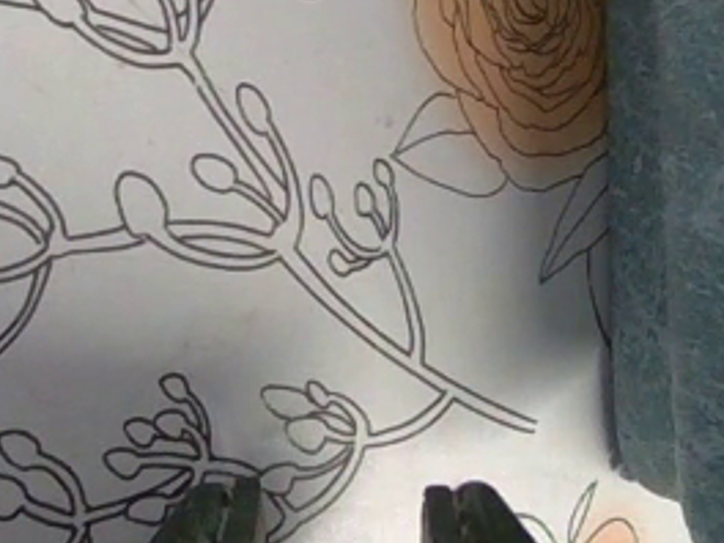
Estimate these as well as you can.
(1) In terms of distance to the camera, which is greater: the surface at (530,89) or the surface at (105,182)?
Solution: The surface at (530,89)
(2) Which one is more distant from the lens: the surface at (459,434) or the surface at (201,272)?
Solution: The surface at (459,434)
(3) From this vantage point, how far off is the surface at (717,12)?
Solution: 10.0 centimeters
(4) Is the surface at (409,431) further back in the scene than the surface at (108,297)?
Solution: Yes
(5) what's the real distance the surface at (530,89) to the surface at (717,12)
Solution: 2.7 centimeters
